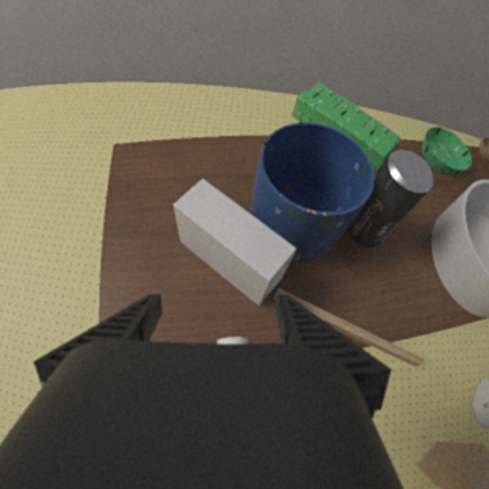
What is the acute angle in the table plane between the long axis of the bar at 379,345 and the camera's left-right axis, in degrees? 27
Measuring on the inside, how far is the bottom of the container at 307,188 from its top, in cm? 11
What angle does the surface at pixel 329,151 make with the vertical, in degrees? 0
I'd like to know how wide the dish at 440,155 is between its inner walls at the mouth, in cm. 9
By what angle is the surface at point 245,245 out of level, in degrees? 0
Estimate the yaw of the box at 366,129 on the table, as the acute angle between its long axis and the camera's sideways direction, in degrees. 42
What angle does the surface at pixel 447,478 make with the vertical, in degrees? 0
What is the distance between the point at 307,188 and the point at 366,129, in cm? 13
